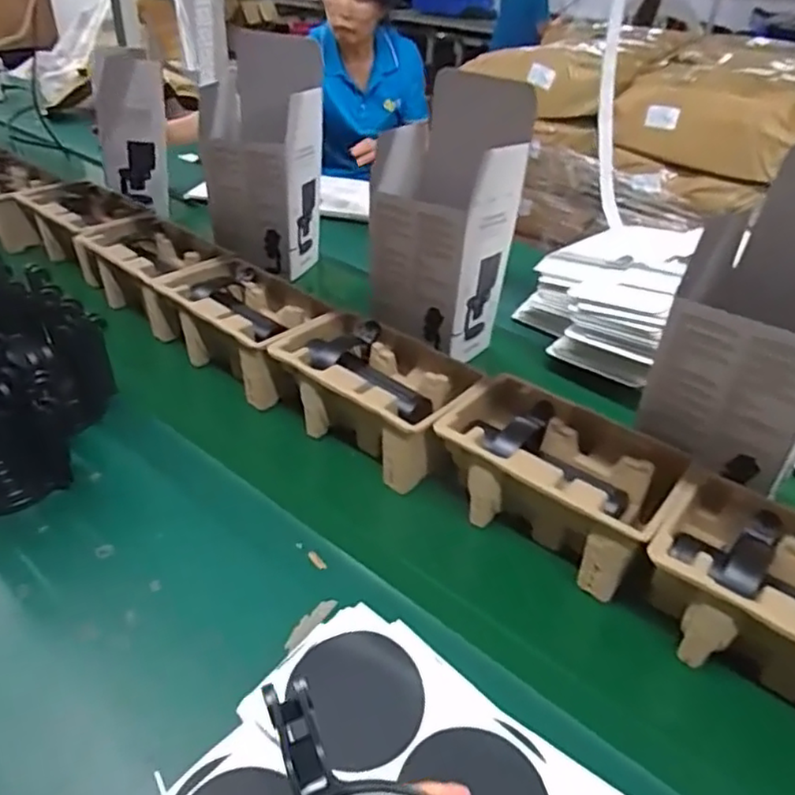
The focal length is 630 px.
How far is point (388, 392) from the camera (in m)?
0.702
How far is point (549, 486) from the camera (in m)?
0.599
